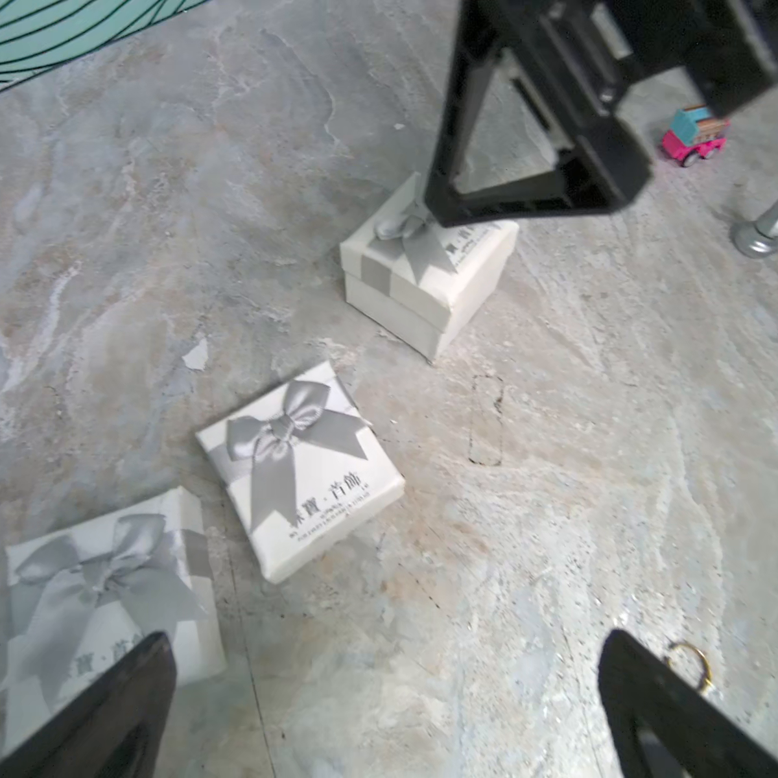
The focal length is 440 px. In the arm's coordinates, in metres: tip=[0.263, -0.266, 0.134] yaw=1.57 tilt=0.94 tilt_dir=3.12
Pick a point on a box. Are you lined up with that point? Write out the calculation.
Box: pixel (301, 463)
Where the gripper would land if it went straight down: (381, 638)
Gap right in the picture: about -0.038 m
Gap up in the picture: about 0.069 m
Picture right, in the arm's axes = (cos(yaw), sin(yaw)) = (cos(1.57), sin(1.57)) = (0.001, 1.000)
Picture up, in the arm's axes = (-sin(yaw), cos(yaw)) = (-1.000, 0.001)
Move = gap right * picture right + gap up * picture up = -0.038 * (0.001, 1.000) + 0.069 * (-1.000, 0.001) = (-0.069, -0.038) m
New position = tip + move = (0.263, -0.266) + (-0.069, -0.038) = (0.194, -0.304) m
Length of the move = sqrt((-0.069)^2 + (-0.038)^2) = 0.079 m
Lined up (within 0.02 m)? 0.079 >= 0.02, so no
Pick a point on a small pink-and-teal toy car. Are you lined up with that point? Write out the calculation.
Small pink-and-teal toy car: pixel (695, 139)
Where the gripper would land if it went straight down: (381, 638)
Gap right in the picture: about 0.247 m
Gap up in the picture: about 0.324 m
Picture right, in the arm's axes = (cos(yaw), sin(yaw)) = (cos(1.57), sin(1.57)) = (0.001, 1.000)
Picture up, in the arm's axes = (-sin(yaw), cos(yaw)) = (-1.000, 0.001)
Move = gap right * picture right + gap up * picture up = 0.247 * (0.001, 1.000) + 0.324 * (-1.000, 0.001) = (-0.324, 0.247) m
New position = tip + move = (0.263, -0.266) + (-0.324, 0.247) = (-0.061, -0.019) m
Length of the move = sqrt((-0.324)^2 + 0.247^2) = 0.407 m
Lined up (within 0.02 m)? 0.407 >= 0.02, so no
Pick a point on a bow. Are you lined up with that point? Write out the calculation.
Bow: pixel (64, 585)
Where the gripper would land if it went straight down: (381, 638)
Gap right in the picture: about -0.127 m
Gap up in the picture: about 0.019 m
Picture right, in the arm's axes = (cos(yaw), sin(yaw)) = (cos(1.57), sin(1.57)) = (0.001, 1.000)
Picture up, in the arm's axes = (-sin(yaw), cos(yaw)) = (-1.000, 0.001)
Move = gap right * picture right + gap up * picture up = -0.127 * (0.001, 1.000) + 0.019 * (-1.000, 0.001) = (-0.019, -0.127) m
New position = tip + move = (0.263, -0.266) + (-0.019, -0.127) = (0.244, -0.393) m
Length of the move = sqrt((-0.019)^2 + (-0.127)^2) = 0.128 m
Lined up (within 0.02 m)? 0.128 >= 0.02, so no
